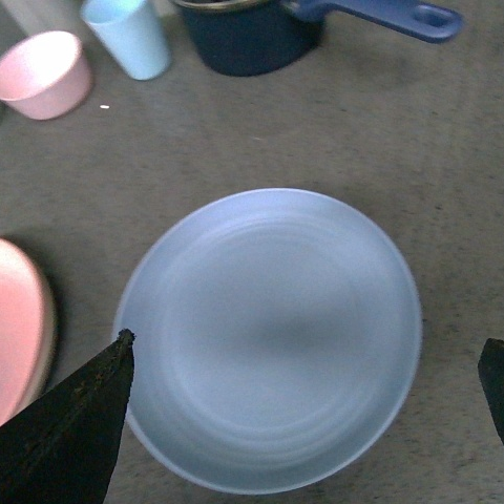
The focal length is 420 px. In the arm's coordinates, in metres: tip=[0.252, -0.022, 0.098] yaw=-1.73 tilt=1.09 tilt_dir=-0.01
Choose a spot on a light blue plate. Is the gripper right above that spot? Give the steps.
Light blue plate: pixel (268, 336)
Going straight down, the gripper lands at: (356, 446)
Gap right in the image ≈ -0.058 m
Gap up in the image ≈ 0.077 m
Image right, in the arm's axes = (cos(yaw), sin(yaw)) = (cos(-1.73), sin(-1.73)) = (-0.159, -0.987)
Image up, in the arm's axes = (-sin(yaw), cos(yaw)) = (0.987, -0.159)
Move = gap right · image right + gap up · image up = -0.058 · (-0.159, -0.987) + 0.077 · (0.987, -0.159) = (0.085, 0.045) m
Target = tip + move = (0.252, -0.022) + (0.085, 0.045) = (0.337, 0.023) m
Length of the move = √(0.085² + 0.045²) = 0.096 m
Lined up (within 0.02 m)? 0.096 ≥ 0.02, so no
